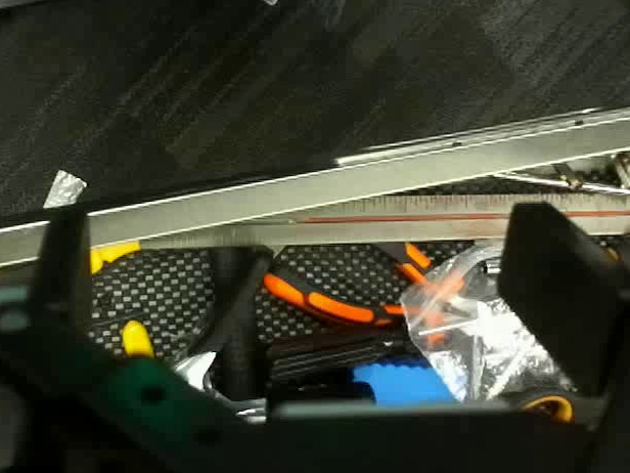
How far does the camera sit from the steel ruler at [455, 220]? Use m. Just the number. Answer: 0.54
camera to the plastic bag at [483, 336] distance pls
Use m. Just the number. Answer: 0.56
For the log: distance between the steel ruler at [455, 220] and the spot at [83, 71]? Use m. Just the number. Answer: 1.05
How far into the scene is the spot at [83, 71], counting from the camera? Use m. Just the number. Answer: 1.39
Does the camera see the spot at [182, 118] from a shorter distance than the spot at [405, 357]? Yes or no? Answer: No
